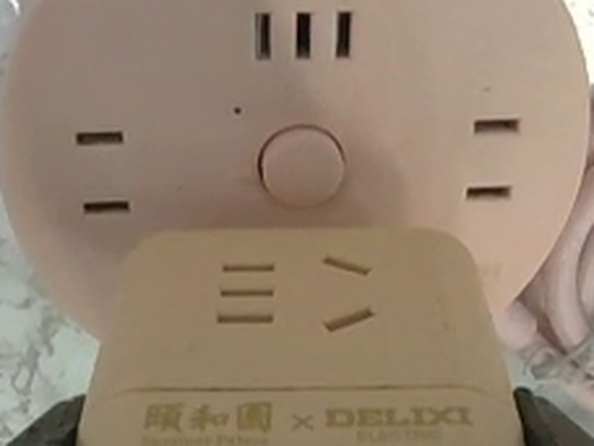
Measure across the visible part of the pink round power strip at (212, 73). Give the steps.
Physical size ≈ 9.2 cm
Edge pixels: (7, 85), (579, 52)
Size in pixels = √((579 - 7)² + (85 - 52)²) = 573 px
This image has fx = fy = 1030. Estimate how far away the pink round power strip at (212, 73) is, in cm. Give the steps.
Depth = focal length · physical size / size in pixels = 1030 · 9.2 / 573 = 16.5 cm
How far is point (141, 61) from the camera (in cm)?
15.9
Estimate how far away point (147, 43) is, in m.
0.16
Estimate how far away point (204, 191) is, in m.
0.17
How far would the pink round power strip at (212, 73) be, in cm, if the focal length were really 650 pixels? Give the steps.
Depth = focal length · physical size / size in pixels = 650 · 9.2 / 573 = 10.4 cm
